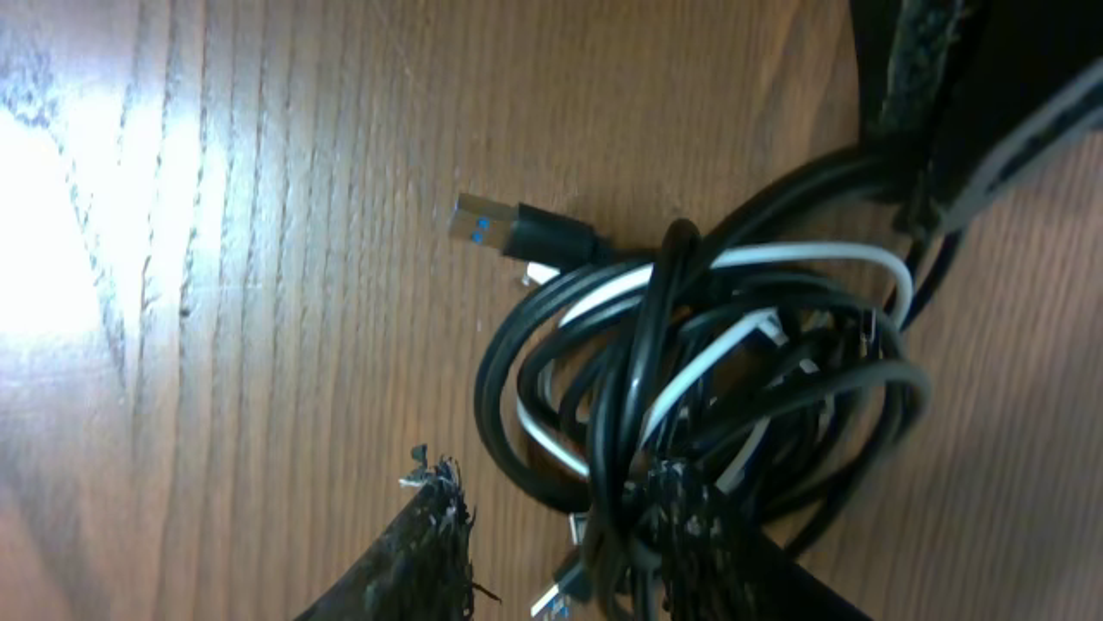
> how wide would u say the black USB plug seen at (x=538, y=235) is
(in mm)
I'd say 14 mm.
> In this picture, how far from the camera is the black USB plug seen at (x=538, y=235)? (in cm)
I'd estimate 15.4 cm.
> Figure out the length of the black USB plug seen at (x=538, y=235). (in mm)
Roughly 46 mm.
